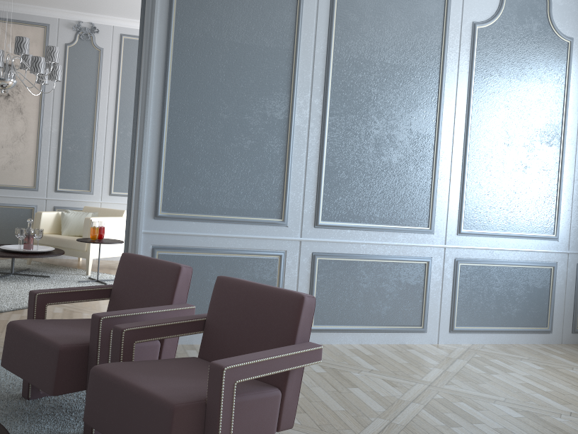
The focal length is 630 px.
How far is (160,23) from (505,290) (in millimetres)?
2908

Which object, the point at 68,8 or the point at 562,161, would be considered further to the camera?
the point at 68,8

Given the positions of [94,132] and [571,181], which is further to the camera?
[94,132]

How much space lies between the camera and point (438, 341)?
4.31m

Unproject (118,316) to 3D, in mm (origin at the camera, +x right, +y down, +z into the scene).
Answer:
(-633, 367, 2326)

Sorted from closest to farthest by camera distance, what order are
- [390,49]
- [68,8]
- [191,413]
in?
1. [191,413]
2. [390,49]
3. [68,8]

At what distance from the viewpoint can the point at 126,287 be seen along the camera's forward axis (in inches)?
110

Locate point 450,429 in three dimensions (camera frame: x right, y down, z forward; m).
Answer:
(0.69, 0.91, 2.75)

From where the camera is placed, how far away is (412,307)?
4.22m

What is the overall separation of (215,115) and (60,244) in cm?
307

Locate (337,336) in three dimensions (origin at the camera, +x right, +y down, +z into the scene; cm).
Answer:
(31, 76, 407)

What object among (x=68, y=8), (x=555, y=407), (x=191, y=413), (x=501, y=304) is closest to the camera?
(x=191, y=413)

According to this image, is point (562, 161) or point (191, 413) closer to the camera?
point (191, 413)

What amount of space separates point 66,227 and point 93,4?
235 centimetres

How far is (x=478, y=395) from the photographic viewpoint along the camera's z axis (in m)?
3.25

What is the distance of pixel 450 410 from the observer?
2980 mm

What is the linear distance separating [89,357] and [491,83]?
127 inches

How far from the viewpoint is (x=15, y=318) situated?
405 centimetres

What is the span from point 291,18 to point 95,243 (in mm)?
3206

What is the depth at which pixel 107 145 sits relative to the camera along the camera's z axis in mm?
7026

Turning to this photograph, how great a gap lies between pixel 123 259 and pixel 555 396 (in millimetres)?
2308

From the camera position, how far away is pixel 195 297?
12.4 ft

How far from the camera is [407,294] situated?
420 centimetres
